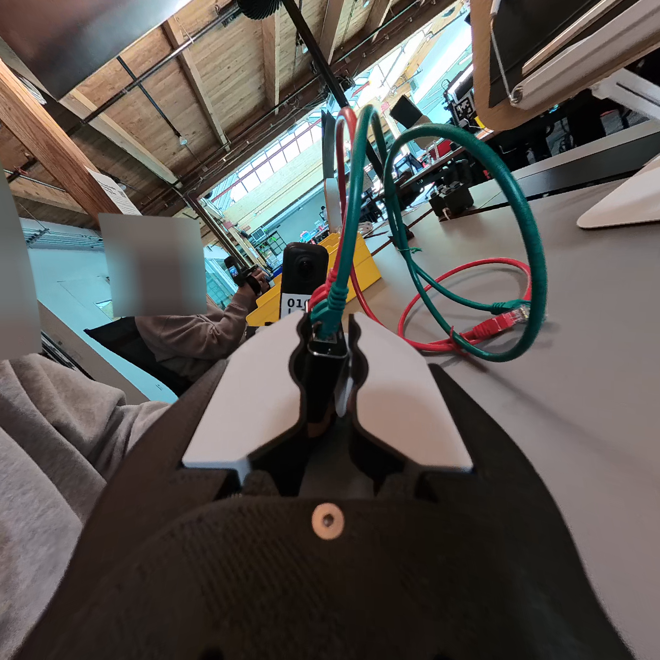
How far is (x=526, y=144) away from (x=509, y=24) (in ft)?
7.571

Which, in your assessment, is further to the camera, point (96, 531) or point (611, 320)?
point (611, 320)

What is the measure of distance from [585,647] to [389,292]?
45.2cm

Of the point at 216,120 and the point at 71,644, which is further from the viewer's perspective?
the point at 216,120

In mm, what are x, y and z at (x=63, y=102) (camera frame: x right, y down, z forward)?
(-2452, -2092, 2544)

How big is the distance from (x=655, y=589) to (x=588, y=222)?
0.304 m

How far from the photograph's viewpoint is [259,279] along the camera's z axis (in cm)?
116.0

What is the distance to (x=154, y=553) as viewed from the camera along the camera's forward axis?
46mm

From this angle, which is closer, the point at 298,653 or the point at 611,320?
the point at 298,653

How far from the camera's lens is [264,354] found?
0.098 meters

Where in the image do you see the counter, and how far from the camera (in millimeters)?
(589,393), 149 millimeters

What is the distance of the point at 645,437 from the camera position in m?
0.121

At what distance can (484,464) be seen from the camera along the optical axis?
2.56 inches

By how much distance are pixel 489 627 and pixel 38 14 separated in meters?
2.913

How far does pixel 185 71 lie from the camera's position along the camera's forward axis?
11.590 feet

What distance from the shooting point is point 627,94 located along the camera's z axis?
223 millimetres

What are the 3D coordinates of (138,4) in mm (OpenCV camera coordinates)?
(-1136, -1930, 1644)

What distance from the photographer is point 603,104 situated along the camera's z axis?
151.6 centimetres
